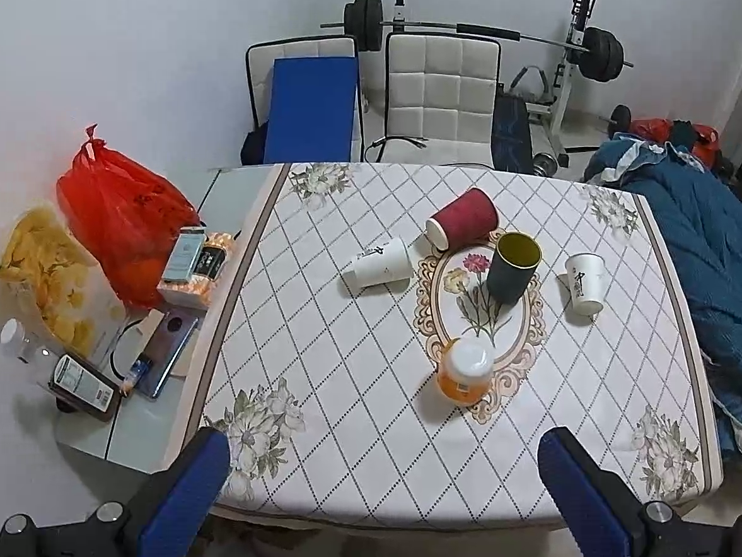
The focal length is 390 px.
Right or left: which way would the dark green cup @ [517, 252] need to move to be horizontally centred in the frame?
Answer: Left
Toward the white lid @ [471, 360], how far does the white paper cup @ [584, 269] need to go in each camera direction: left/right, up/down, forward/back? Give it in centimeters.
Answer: Left: 23.1 centimeters; down: 13.6 centimeters; back: 11.5 centimeters
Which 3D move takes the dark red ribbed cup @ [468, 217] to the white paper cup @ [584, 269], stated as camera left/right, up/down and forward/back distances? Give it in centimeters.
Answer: Right: 19.5 centimeters; down: 8.9 centimeters; back: 5.1 centimeters
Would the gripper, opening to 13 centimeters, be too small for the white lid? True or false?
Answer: False
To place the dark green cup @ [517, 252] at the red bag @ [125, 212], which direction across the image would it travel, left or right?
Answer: Left
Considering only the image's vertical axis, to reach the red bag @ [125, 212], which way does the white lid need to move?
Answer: Up
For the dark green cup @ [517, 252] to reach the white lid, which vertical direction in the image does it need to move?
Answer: Down
